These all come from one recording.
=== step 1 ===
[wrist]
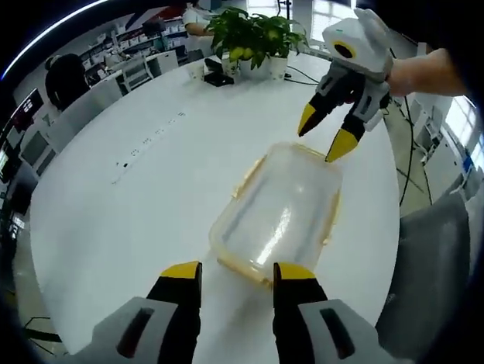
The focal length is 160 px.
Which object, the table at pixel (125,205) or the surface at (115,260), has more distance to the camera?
the table at pixel (125,205)
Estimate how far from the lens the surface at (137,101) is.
21.0 in
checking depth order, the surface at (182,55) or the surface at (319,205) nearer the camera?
the surface at (319,205)
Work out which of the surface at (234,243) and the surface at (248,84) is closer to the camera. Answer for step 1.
the surface at (234,243)
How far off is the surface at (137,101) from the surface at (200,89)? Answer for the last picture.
11.3 in
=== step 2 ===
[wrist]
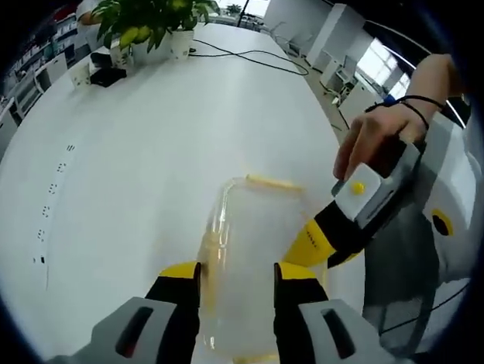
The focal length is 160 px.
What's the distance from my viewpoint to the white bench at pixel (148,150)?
8.7 in
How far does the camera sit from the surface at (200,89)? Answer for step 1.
20.7 in
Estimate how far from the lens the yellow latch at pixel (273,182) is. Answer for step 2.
9.9 in
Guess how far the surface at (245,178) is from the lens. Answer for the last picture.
9.5 in
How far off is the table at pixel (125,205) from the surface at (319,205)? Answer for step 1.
13.6 in
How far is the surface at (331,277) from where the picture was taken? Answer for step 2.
7.9 in
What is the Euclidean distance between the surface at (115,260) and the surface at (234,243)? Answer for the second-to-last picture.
8.0 in
